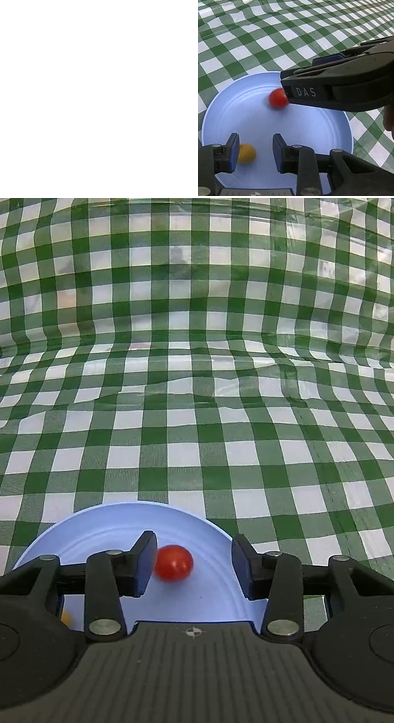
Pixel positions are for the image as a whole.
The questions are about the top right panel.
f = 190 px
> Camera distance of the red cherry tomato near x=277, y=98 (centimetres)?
~25.6 cm
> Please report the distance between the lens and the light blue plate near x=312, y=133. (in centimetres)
~25.9 cm
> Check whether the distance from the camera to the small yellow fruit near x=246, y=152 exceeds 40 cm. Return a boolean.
false
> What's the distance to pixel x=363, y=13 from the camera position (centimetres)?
~58.3 cm
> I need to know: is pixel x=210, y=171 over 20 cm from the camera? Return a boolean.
false
